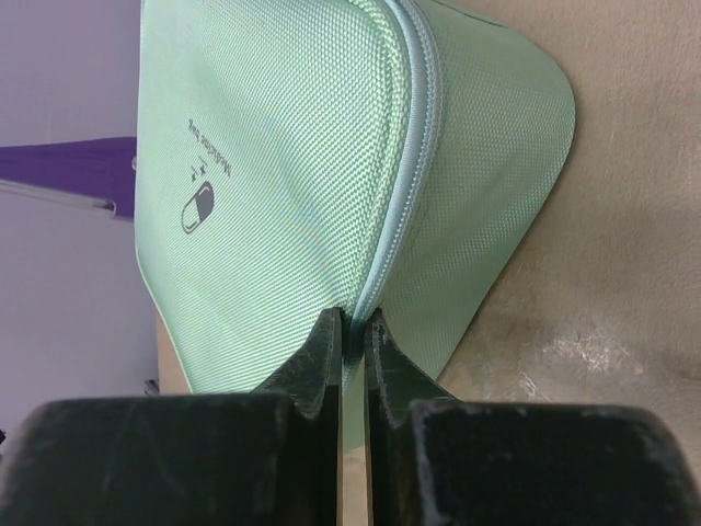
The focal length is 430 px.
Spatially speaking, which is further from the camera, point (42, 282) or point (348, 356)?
point (42, 282)

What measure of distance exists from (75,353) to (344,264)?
26.78 inches

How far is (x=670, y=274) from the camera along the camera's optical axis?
0.14m

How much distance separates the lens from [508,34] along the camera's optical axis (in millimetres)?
157

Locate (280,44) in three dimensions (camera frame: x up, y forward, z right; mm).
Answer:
(72, 137, -25)

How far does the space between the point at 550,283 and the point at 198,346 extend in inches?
7.10

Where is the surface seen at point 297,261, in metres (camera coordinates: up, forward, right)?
(0.003, 0.149, -0.021)

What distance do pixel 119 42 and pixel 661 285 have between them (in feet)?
2.50

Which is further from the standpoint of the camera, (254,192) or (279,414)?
(254,192)

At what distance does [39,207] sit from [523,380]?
67.8cm

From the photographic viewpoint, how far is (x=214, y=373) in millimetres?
223

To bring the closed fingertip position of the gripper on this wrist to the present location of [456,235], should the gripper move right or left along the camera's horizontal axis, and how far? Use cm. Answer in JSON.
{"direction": "right", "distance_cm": 3.4}

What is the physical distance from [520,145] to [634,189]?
45 millimetres

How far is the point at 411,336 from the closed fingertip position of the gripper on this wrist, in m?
0.03

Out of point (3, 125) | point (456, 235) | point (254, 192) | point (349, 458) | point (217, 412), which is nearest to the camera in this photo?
point (217, 412)

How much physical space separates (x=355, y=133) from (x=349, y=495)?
0.860 feet

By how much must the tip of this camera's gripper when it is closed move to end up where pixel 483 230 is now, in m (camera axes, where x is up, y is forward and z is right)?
(0.032, 0.004, 0.046)

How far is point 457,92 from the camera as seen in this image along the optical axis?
0.12 metres

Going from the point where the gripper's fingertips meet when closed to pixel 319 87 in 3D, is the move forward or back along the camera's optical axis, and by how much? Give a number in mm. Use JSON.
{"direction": "back", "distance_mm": 24}

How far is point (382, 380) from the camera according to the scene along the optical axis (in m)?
0.09

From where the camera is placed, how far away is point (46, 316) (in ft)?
2.03

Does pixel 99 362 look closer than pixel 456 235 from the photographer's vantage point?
No

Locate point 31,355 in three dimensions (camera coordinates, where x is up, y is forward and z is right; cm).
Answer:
(-12.3, 61.1, -47.1)

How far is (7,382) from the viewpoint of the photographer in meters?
0.60

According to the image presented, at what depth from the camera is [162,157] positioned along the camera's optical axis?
24.1 centimetres

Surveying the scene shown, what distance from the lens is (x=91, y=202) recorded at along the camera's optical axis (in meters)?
0.49

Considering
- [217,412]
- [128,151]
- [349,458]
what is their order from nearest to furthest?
1. [217,412]
2. [349,458]
3. [128,151]
